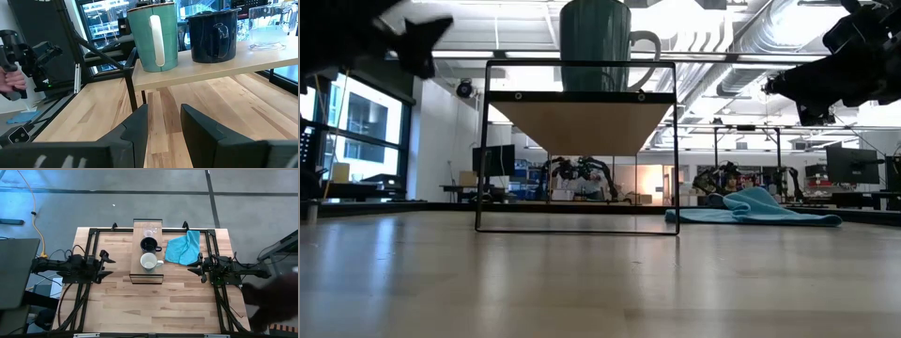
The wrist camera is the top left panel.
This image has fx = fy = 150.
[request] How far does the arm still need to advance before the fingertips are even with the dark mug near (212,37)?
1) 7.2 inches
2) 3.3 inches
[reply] 1
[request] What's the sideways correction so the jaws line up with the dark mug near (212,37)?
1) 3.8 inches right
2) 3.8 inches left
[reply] 1
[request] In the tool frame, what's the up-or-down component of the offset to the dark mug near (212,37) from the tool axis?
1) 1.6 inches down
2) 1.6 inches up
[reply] 2
